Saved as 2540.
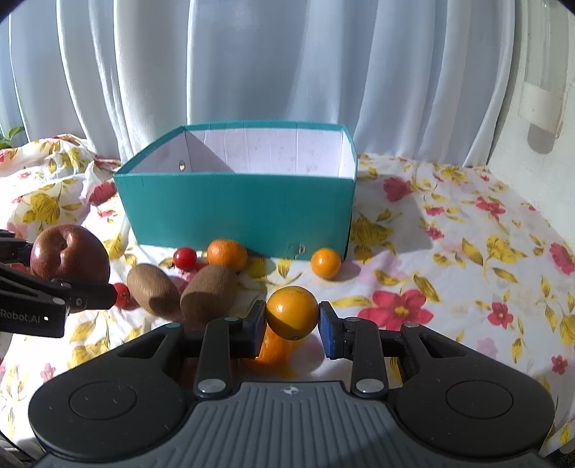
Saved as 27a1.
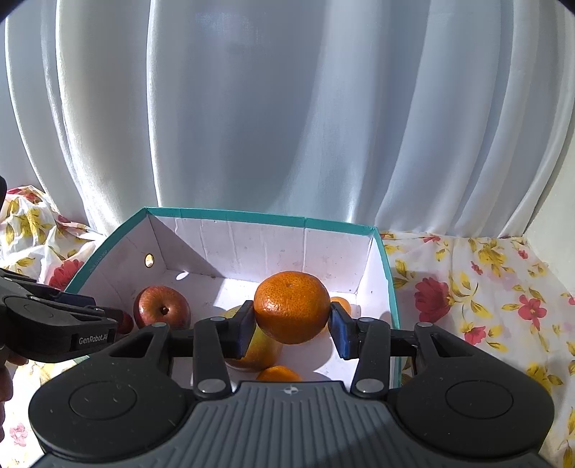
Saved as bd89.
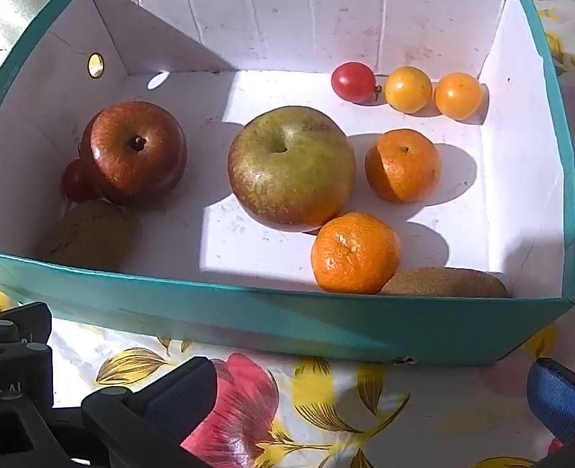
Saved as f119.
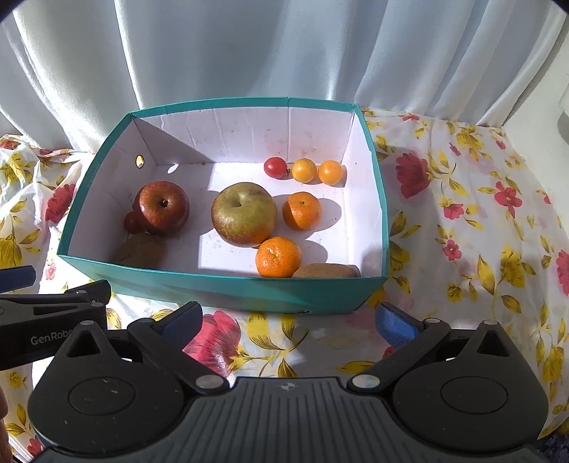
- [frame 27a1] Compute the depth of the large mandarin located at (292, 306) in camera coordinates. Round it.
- 12 centimetres
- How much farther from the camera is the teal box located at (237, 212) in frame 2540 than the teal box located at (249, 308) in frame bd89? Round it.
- 11 centimetres
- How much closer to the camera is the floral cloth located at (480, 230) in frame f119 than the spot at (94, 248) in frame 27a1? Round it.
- 8 centimetres
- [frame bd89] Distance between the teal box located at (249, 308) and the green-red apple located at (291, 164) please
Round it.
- 9 centimetres
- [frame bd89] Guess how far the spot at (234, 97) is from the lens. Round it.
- 33 centimetres
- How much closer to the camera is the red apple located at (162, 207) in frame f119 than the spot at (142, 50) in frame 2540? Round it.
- 9 centimetres
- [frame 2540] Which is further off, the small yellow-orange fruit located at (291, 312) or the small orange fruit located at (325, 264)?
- The small orange fruit
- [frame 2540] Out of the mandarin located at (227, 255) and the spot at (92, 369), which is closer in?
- The spot at (92, 369)
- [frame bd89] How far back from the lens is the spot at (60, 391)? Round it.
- 26 centimetres
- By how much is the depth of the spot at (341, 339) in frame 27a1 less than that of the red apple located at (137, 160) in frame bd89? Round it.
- 16 centimetres
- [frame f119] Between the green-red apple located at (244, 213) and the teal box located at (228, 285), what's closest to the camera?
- The teal box
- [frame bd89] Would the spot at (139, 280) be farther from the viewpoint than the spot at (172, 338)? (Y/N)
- N
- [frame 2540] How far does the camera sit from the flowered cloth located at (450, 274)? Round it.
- 29 centimetres
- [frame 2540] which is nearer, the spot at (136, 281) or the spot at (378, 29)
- The spot at (136, 281)
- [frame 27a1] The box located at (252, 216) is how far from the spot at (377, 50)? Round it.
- 25 centimetres
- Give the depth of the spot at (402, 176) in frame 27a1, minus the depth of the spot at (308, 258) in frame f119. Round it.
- 8 centimetres
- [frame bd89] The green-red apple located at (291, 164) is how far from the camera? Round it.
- 23 centimetres
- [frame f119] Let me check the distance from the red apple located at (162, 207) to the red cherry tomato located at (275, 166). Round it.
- 15 centimetres
